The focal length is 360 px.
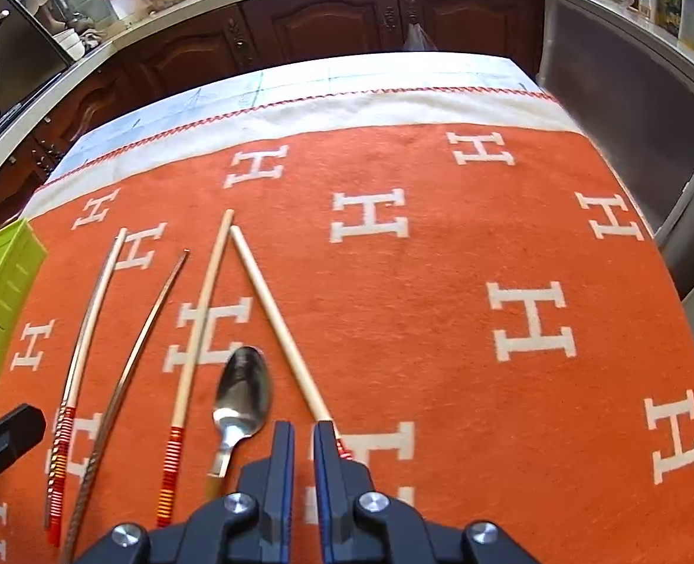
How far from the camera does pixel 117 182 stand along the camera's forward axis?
12.08 inches

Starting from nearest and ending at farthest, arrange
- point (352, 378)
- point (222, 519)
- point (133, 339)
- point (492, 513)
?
point (222, 519) < point (492, 513) < point (352, 378) < point (133, 339)

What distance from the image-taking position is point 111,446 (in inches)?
5.97

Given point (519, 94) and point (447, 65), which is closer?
point (519, 94)

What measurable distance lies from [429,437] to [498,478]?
0.119 ft

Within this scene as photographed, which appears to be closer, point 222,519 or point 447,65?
point 222,519

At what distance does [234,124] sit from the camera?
323mm

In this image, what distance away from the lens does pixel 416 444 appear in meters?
0.141

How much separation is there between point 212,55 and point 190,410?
3.014 ft

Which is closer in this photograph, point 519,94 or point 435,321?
point 435,321

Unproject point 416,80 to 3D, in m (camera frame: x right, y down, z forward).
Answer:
(0.080, -0.218, 0.342)

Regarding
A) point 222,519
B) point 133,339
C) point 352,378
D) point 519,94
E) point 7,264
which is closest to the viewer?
point 222,519

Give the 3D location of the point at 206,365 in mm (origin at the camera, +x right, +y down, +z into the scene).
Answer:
(-73, 43, 175)

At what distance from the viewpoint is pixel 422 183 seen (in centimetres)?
23.4

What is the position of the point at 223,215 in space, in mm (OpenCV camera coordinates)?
(-85, -49, 242)

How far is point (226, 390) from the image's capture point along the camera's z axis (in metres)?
0.155

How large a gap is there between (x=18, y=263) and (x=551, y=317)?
410 millimetres

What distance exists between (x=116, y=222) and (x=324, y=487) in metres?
0.288

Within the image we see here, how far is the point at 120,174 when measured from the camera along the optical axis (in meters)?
0.316

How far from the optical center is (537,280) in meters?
0.181

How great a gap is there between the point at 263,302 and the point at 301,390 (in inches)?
2.10

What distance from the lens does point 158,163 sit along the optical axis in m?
0.308

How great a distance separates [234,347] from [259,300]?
30mm
